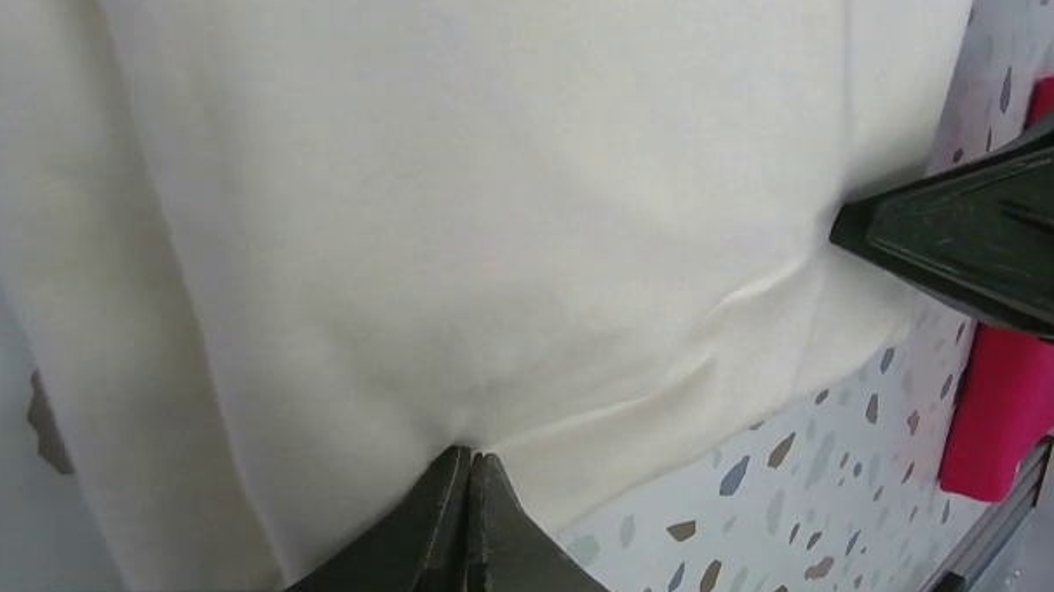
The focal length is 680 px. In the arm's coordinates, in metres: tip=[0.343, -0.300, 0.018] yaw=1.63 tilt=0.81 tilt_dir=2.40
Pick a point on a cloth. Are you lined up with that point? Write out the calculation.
Cloth: pixel (351, 202)
Going straight down, the gripper lands at: (446, 448)
Gap right in the image ~ -0.020 m
Gap up in the image ~ 0.056 m
Image right, in the arm's axes = (cos(yaw), sin(yaw)) = (cos(1.63), sin(1.63)) = (-0.059, 0.998)
Image up, in the arm's axes = (-sin(yaw), cos(yaw)) = (-0.998, -0.059)
Move = gap right * image right + gap up * image up = -0.020 * (-0.059, 0.998) + 0.056 * (-0.998, -0.059) = (-0.055, -0.023) m
Target = tip + move = (0.343, -0.300) + (-0.055, -0.023) = (0.288, -0.323) m
Length of the move = sqrt((-0.055)**2 + (-0.023)**2) = 0.060 m
Lined up (within 0.02 m)? 0.060 >= 0.02, so no
